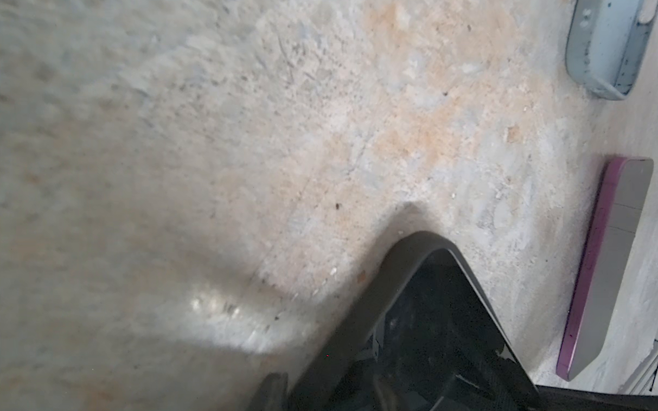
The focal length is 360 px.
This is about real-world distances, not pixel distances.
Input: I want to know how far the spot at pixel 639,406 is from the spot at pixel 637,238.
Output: approx. 0.216 m
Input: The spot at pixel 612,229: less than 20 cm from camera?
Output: no
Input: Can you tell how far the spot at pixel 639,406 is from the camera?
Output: approx. 0.170 m
